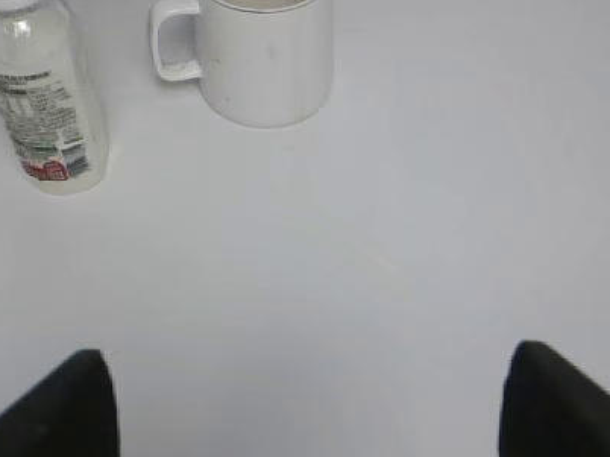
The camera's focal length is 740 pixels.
Where along the depth axis is pixel (316, 325), counting from the camera? Reply in plain English. -> The camera sees pixel (316, 325) at a depth of 390 millimeters.
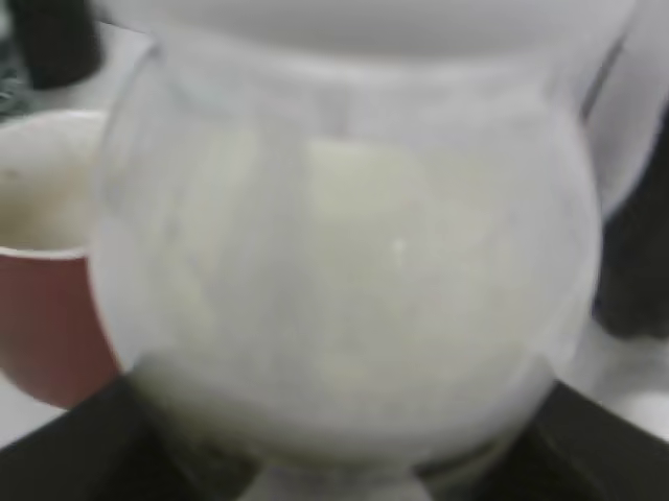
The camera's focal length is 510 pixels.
Where along the depth axis is pixel (636, 455), counting from the camera? Reply in plain English. -> The camera sees pixel (636, 455) at a depth of 62 millimeters.
